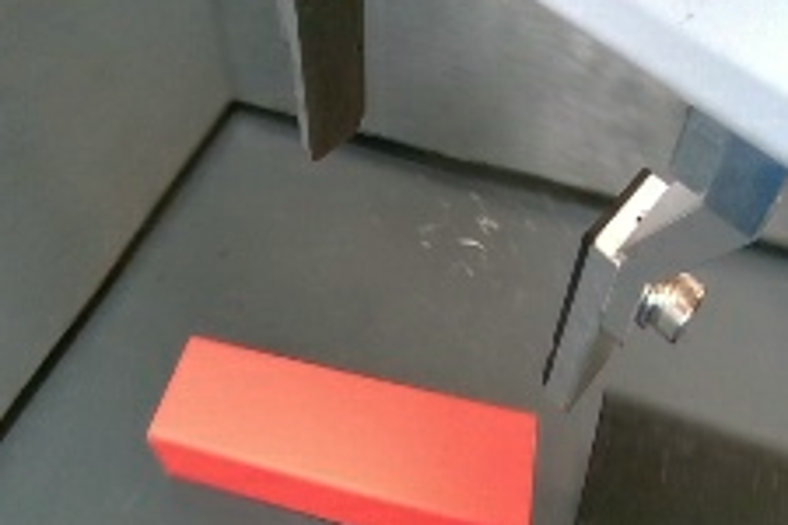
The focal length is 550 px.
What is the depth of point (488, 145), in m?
0.315
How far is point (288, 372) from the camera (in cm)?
23.0
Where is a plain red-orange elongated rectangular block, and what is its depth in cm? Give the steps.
Location: (450, 474)
Edges: (166, 395), (530, 495)
Apparent size = √((530 − 166)² + (495 − 395)²) = 377 px
Actual size ≈ 14.9 cm
Distance = focal length × actual size / apparent size = 550 × 14.9 / 377 = 21.7 cm
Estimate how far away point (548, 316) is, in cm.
27.3
